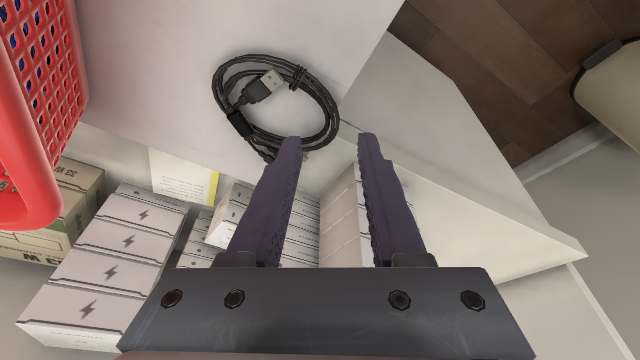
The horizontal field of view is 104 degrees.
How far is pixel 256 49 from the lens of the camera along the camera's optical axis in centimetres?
17.6

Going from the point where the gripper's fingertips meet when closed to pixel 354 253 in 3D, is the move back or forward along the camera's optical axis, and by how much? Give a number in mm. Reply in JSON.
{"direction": "forward", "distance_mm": 48}

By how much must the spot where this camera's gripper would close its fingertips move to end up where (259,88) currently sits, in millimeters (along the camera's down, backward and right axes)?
(-45, -19, -51)

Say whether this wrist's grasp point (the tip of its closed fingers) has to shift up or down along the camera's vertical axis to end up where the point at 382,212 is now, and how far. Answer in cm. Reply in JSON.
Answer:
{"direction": "down", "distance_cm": 3.5}

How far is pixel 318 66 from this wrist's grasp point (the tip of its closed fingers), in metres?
0.063

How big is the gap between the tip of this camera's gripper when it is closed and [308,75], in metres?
0.056

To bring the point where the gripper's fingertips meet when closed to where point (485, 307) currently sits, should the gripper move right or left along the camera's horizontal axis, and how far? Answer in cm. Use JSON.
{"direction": "right", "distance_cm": 2.8}

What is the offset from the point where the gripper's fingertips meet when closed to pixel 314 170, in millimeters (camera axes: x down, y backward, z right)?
(11, -127, -13)

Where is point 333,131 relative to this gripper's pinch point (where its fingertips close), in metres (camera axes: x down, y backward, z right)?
(-0.018, -0.045, 0.005)

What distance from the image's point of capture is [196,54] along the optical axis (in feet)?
0.590

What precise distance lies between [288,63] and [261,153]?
9.3cm

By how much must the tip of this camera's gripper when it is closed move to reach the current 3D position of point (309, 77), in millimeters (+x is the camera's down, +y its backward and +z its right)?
(-51, -14, -14)

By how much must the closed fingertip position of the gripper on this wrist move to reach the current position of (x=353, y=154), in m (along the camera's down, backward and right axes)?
(-0.005, -0.106, 0.030)

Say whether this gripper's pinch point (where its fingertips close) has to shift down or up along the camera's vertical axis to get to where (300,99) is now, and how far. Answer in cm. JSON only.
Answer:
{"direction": "up", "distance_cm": 4.3}

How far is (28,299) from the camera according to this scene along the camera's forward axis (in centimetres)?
33.2

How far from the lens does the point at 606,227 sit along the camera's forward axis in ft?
3.030

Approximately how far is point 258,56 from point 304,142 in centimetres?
8.1

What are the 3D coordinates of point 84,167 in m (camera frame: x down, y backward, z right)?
(-0.014, -0.291, -0.272)

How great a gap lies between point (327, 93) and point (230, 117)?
8.0 cm

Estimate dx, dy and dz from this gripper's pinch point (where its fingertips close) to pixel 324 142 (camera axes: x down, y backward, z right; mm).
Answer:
(-10, -53, -3)
